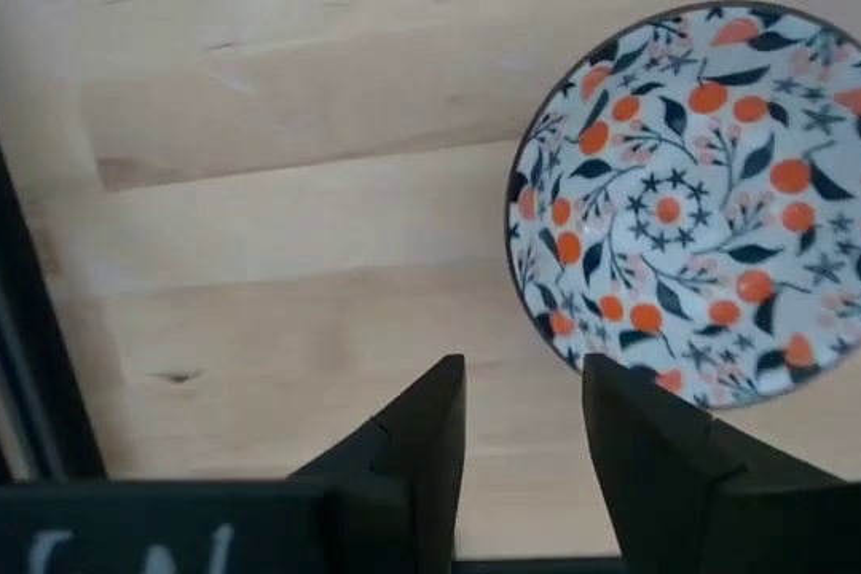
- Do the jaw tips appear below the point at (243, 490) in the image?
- no
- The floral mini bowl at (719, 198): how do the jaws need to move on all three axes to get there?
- 7.9cm right; 2.3cm up; 9.6cm forward
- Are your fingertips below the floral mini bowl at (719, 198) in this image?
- yes
